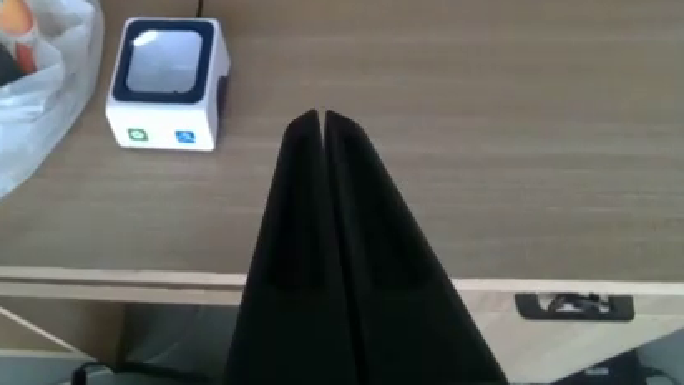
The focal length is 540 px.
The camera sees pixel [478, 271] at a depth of forty-seven centimetres.
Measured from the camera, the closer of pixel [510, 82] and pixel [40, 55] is pixel [40, 55].
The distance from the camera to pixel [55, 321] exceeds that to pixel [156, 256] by thirty-eight centimetres.
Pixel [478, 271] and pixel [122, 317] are eighty-nine centimetres apart.
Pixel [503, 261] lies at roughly forty-seven centimetres from the camera.
